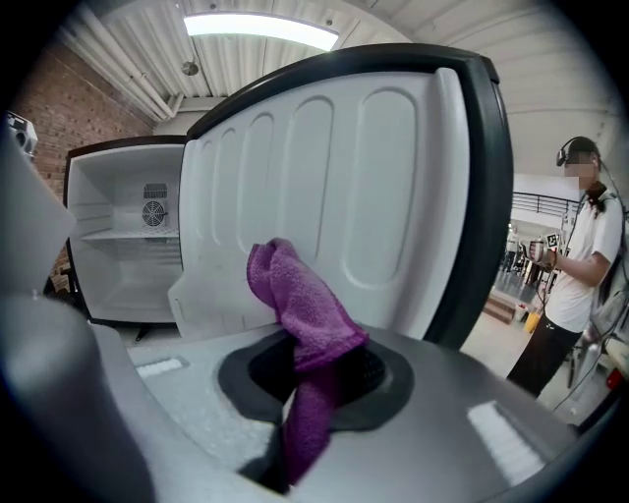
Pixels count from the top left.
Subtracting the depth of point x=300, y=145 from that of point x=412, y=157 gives -31mm.
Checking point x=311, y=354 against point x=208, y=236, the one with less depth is point x=311, y=354.
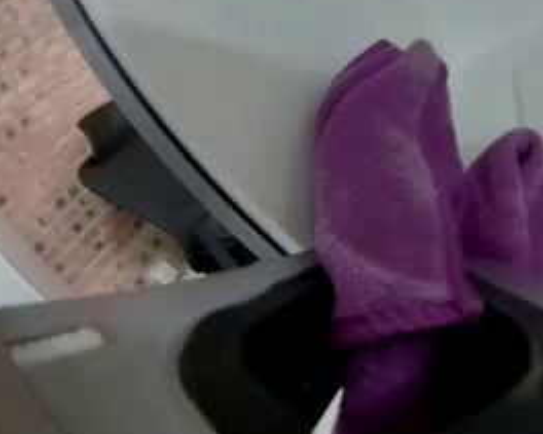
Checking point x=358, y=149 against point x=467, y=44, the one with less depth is point x=358, y=149.
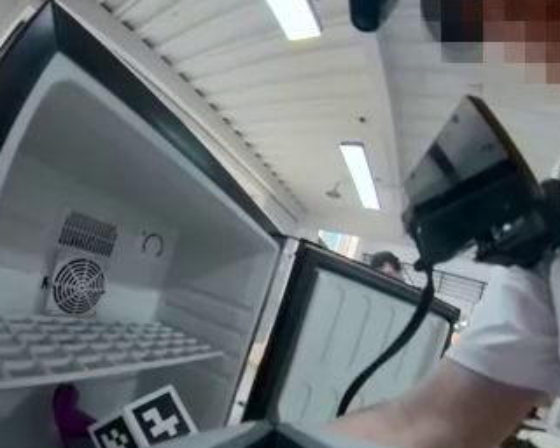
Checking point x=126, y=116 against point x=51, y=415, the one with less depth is point x=126, y=116.
